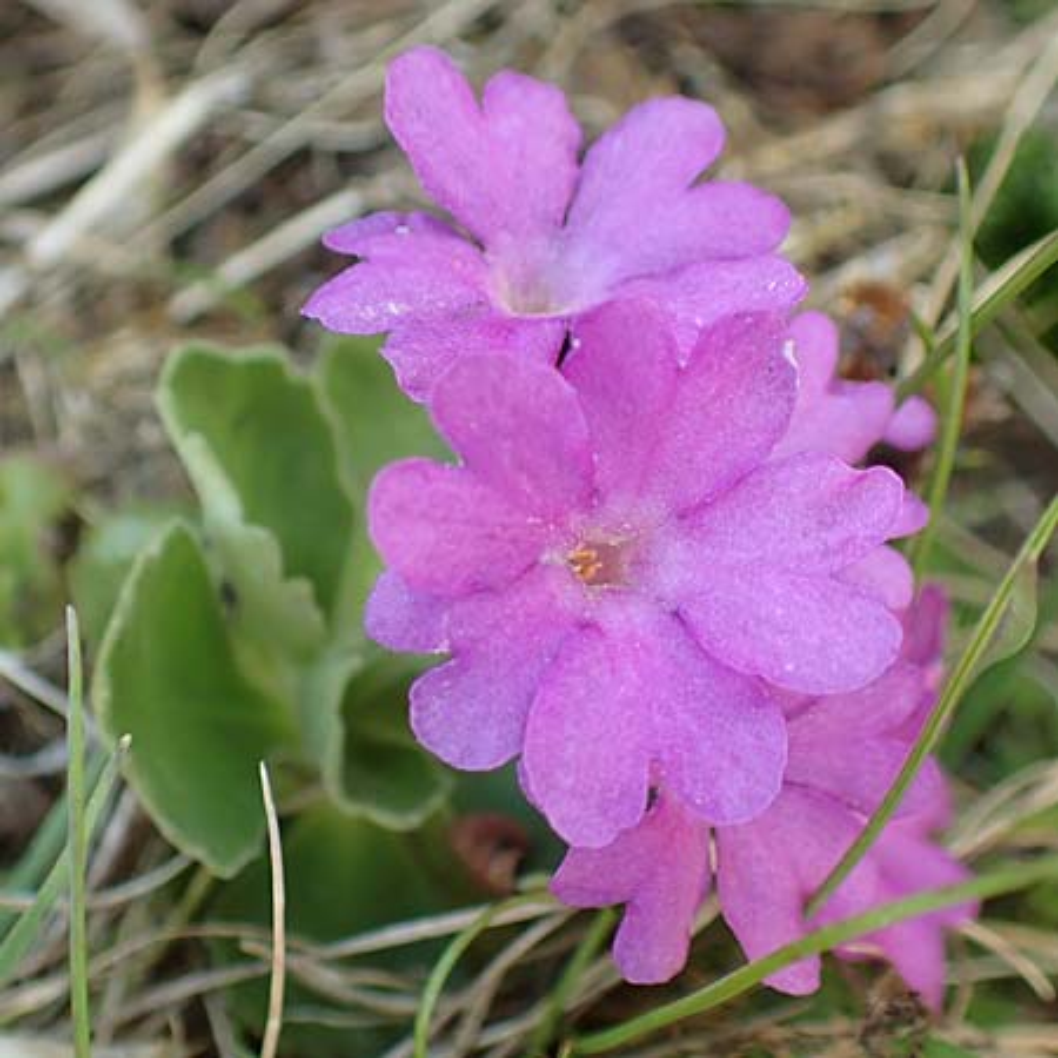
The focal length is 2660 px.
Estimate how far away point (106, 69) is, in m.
0.213
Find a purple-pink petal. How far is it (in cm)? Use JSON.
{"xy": [666, 196], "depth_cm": 13.5}
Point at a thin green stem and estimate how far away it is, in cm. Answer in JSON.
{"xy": [953, 389], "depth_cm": 13.9}
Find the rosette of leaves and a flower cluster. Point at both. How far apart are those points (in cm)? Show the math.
Rosette of leaves: pixel (264, 605), depth: about 15.5 cm
Flower cluster: pixel (645, 523), depth: about 12.7 cm
Gap in the image plane: about 2.2 cm
Depth gap = 15.5 - 12.7 = 2.8 cm
Straight-line distance = sqrt(gap in the image plane^2 + depth gap^2) = sqrt(2.2^2 + 2.8^2) = 3.6 cm
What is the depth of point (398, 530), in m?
0.116
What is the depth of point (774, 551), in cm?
12.1
